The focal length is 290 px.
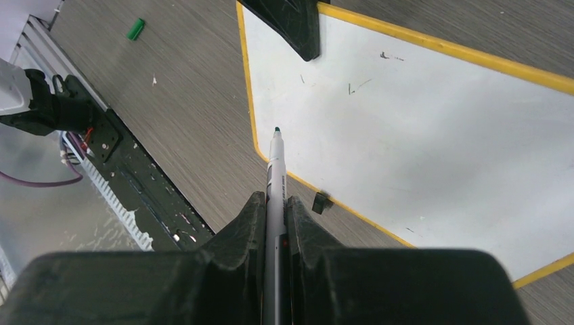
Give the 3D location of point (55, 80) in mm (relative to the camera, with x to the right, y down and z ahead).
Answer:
(-453, -171, 575)

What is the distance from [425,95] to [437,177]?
0.07 meters

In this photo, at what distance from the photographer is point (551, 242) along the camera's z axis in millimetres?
204

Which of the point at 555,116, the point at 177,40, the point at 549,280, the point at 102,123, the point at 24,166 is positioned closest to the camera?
the point at 555,116

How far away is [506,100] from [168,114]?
0.45m

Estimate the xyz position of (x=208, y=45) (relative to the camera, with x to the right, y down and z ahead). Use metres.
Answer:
(-0.116, -0.187, 0.452)

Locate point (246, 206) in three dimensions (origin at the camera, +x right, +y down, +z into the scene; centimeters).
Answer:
(-1.6, 1.7, 12.4)

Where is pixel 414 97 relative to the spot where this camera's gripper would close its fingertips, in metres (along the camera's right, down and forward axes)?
(0.090, -0.064, 0.045)

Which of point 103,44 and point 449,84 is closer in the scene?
point 449,84

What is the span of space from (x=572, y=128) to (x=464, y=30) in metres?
0.21

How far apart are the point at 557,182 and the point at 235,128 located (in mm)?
354

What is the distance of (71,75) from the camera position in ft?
1.89

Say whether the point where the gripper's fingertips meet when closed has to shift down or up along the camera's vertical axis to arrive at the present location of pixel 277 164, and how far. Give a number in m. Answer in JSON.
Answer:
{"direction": "up", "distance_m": 0.019}

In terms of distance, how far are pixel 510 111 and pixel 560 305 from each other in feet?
0.81

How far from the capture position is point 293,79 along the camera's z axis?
0.835ft

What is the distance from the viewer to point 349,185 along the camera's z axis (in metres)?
0.31

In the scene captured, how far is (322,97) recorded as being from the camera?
0.25 metres

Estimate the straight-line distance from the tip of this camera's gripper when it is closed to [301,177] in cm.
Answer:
21.1

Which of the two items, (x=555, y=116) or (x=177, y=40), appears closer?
(x=555, y=116)

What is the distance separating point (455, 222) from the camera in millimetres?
248

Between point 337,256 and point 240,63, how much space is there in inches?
16.94

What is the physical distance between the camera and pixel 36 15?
0.65 metres

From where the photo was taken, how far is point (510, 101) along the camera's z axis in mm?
160

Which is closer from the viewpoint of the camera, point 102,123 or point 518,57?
point 518,57

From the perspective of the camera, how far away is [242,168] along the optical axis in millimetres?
426

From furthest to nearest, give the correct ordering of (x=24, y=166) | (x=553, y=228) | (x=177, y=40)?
(x=24, y=166), (x=177, y=40), (x=553, y=228)

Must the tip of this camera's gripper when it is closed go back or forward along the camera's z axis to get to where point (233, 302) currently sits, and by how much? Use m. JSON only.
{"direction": "back", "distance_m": 0.094}
